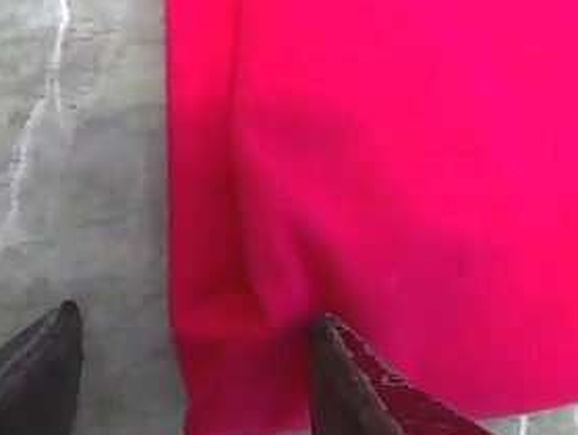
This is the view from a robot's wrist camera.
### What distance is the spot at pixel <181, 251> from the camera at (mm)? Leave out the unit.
155

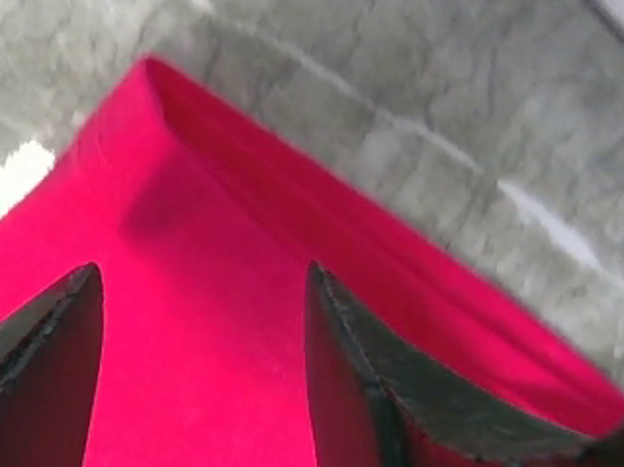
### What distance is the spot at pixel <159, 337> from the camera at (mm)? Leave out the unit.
179

